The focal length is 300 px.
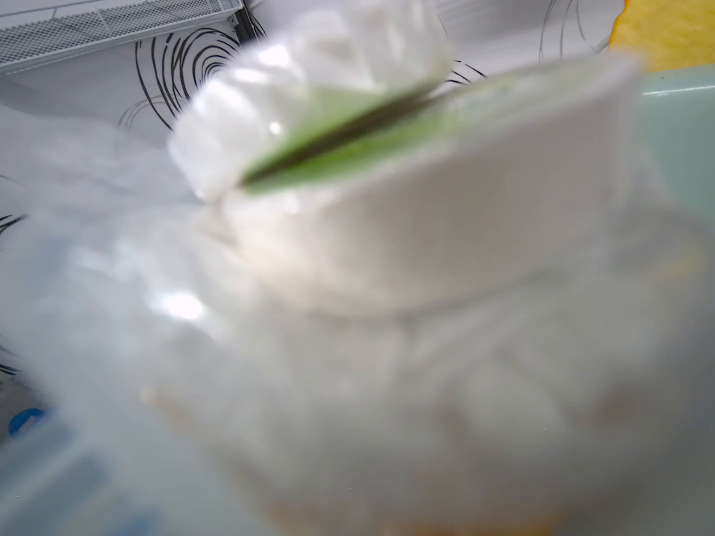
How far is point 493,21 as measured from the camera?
0.414 m

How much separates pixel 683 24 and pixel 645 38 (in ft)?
0.067

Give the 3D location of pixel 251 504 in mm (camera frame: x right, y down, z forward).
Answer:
(-22, 46, 64)

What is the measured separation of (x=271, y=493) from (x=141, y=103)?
2.479 feet

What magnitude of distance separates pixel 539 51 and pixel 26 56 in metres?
0.746

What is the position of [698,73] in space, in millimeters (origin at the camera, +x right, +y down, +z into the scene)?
(231, -123, 194)

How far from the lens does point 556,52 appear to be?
1.273 feet

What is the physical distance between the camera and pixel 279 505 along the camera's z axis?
83 millimetres

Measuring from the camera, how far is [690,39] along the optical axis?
0.679 feet

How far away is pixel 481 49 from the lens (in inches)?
17.36

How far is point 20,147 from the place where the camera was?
505 millimetres

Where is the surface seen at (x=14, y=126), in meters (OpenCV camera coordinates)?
(-0.546, -0.211, 0.497)

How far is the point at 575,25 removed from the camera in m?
0.362

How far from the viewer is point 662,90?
20.5 centimetres

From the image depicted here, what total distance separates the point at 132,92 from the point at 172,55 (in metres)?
0.110

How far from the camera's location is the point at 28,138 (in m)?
0.510

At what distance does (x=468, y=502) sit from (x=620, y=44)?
1.096ft

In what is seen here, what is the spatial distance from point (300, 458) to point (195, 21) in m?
0.781
